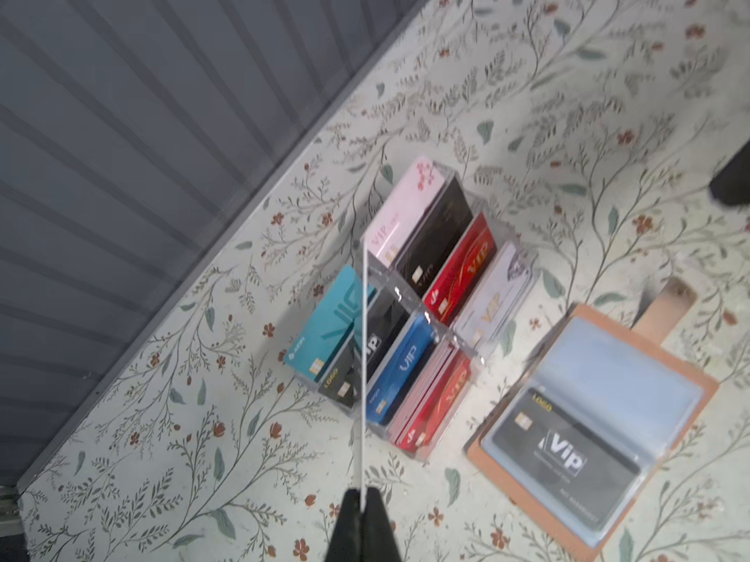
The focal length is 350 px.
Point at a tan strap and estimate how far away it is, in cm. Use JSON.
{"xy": [674, 301], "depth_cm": 26.5}
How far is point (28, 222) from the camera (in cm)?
36.1
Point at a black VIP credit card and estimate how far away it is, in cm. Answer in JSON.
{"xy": [561, 454], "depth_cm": 26.7}
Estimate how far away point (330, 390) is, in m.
0.267
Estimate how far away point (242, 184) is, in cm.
50.6
